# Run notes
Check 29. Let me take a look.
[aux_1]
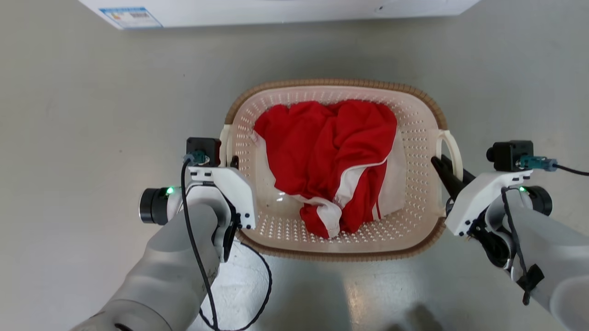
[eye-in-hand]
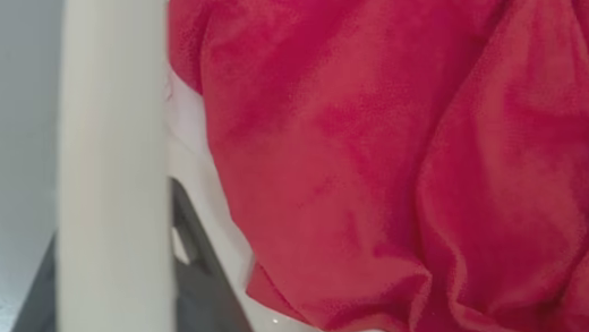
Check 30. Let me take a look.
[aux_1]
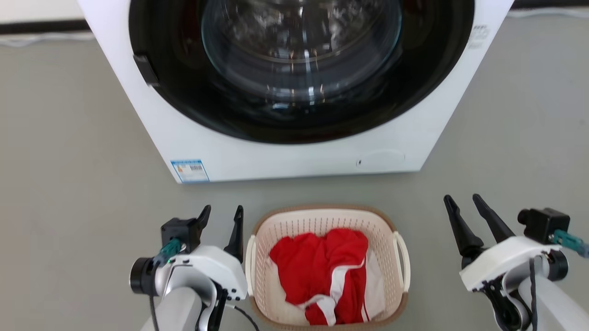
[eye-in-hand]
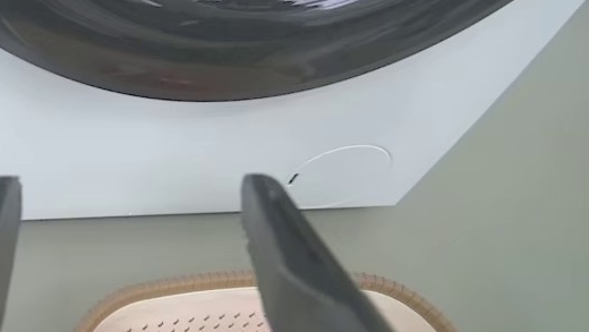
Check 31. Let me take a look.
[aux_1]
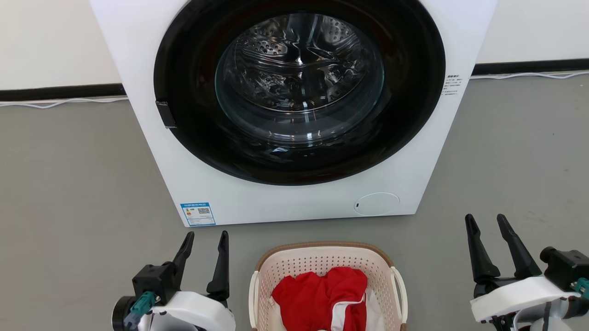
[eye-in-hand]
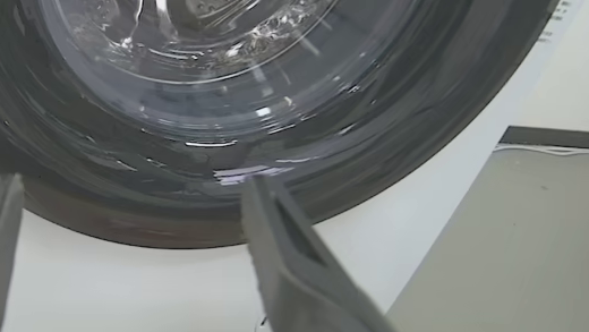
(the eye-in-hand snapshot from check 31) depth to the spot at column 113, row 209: 0.439m
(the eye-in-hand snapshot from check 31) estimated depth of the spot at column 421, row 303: 0.909m
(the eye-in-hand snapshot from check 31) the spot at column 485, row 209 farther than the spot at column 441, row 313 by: 0.292m
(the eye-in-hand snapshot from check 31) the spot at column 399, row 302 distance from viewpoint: 0.881m
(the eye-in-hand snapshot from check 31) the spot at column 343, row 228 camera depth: 0.604m
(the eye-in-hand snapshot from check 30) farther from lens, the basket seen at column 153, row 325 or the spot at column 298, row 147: the spot at column 298, row 147
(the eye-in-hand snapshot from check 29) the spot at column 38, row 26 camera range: 0.193m
